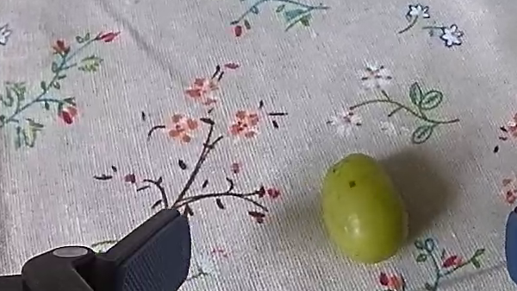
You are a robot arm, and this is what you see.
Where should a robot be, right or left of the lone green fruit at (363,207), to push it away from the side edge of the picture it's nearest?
Right
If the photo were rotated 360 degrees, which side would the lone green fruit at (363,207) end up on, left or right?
Right
